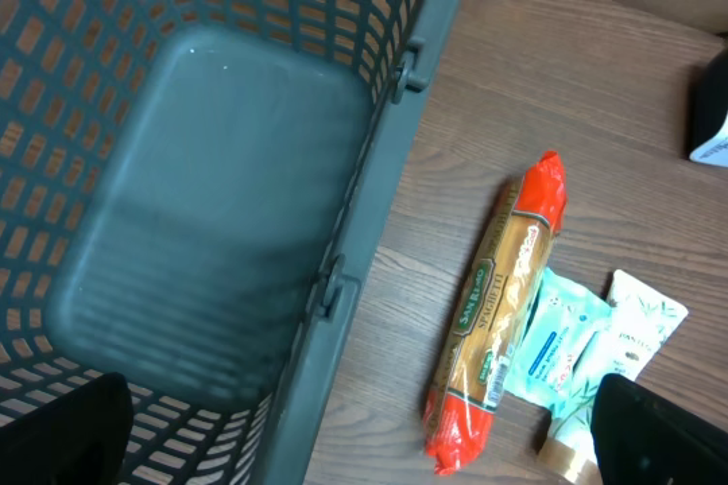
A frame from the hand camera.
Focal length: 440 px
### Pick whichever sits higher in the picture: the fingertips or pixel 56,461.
The fingertips

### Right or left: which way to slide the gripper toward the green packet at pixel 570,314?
Right

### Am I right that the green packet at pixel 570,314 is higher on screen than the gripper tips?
Yes

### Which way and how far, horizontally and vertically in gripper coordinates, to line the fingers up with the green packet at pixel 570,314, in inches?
Right: 8.2 in, down: 6.9 in

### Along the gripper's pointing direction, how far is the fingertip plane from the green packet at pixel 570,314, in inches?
About 11.0 in

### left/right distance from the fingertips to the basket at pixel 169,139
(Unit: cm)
Left: 19.0 cm

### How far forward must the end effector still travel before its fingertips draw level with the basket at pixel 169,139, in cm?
About 37.3 cm

